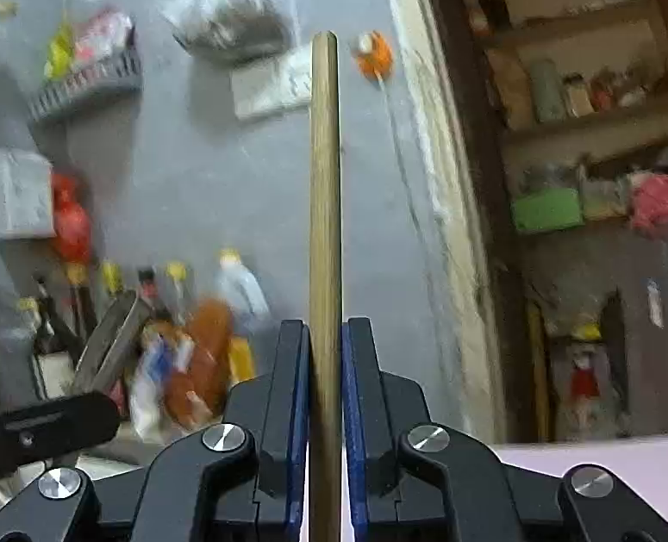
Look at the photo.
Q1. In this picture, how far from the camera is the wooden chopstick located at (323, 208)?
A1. about 13.6 centimetres

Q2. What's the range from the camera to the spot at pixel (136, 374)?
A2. about 78.0 centimetres

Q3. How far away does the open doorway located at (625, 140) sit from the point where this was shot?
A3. about 172.3 centimetres

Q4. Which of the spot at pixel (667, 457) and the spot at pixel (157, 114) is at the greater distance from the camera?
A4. the spot at pixel (157, 114)

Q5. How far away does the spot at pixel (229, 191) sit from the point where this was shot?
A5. about 87.1 centimetres

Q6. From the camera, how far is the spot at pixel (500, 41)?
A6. about 184.5 centimetres

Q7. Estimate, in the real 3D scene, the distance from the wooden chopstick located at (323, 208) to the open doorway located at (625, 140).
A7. about 197.8 centimetres

